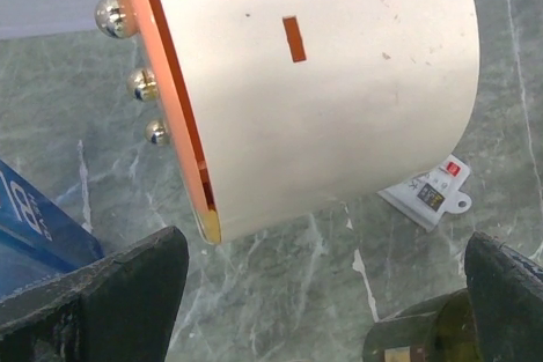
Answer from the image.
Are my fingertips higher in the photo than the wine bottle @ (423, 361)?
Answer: yes
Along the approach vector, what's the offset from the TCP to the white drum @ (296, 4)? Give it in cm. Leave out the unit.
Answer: 14.0
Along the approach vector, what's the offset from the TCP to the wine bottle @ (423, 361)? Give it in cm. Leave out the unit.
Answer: 1.4
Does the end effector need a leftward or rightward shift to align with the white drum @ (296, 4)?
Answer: left
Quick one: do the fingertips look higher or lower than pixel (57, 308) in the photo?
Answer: higher
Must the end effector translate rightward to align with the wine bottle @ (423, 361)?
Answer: yes
